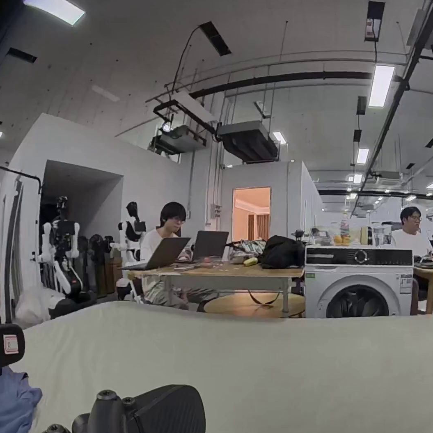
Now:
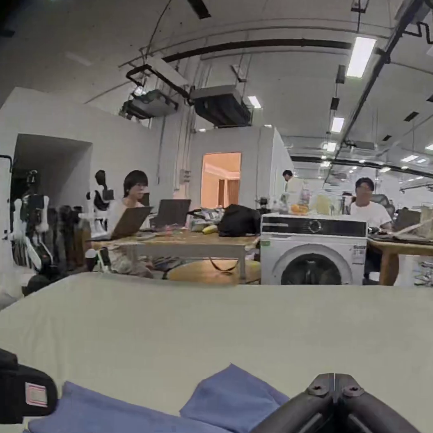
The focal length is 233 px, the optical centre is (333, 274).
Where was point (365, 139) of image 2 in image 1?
[390, 169]
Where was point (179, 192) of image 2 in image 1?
[210, 226]
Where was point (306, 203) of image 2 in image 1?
[348, 233]
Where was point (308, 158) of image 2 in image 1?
[334, 191]
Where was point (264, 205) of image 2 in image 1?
[299, 238]
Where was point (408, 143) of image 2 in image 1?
[432, 170]
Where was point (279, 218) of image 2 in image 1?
[324, 249]
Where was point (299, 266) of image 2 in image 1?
[342, 298]
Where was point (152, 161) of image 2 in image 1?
[183, 196]
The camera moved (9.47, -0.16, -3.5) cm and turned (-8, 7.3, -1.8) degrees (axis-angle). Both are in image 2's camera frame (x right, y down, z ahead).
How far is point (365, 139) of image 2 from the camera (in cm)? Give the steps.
In image 1: (390, 169)
Lens distortion: too large to triangulate
Depth by eye ≈ 761.4 cm
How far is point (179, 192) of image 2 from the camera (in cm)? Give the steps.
In image 1: (210, 226)
Lens distortion: too large to triangulate
Depth by eye ≈ 486.8 cm
